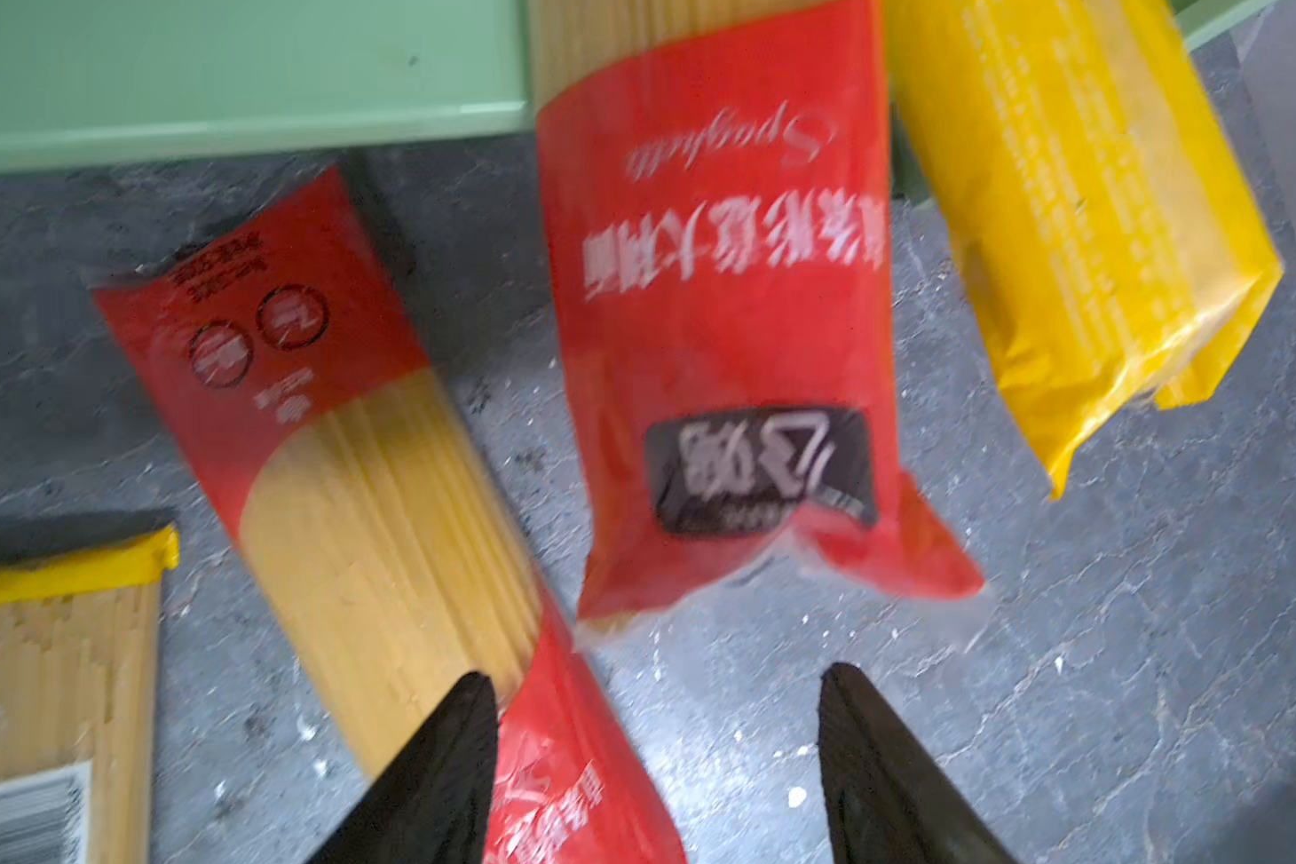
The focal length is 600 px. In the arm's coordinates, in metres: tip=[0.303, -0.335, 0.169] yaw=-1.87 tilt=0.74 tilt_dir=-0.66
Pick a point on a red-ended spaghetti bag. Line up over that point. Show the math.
Red-ended spaghetti bag: at (719, 279)
Where the gripper would land: (553, 601)
Error right in the picture: about 0.007 m
Error up in the picture: about 0.065 m
Picture right, in the arm's axes = (cos(yaw), sin(yaw)) = (cos(-1.87), sin(-1.87)) = (-0.295, -0.956)
Picture up, in the arm's axes = (-sin(yaw), cos(yaw)) = (0.956, -0.295)
Move = error right * picture right + error up * picture up = 0.007 * (-0.295, -0.956) + 0.065 * (0.956, -0.295) = (0.060, -0.026) m
Target = tip + move = (0.303, -0.335) + (0.060, -0.026) = (0.363, -0.361) m
Distance to move = sqrt(0.060^2 + (-0.026)^2) = 0.065 m
Lined up before the move (within 0.02 m)? 0.065 >= 0.02, so no
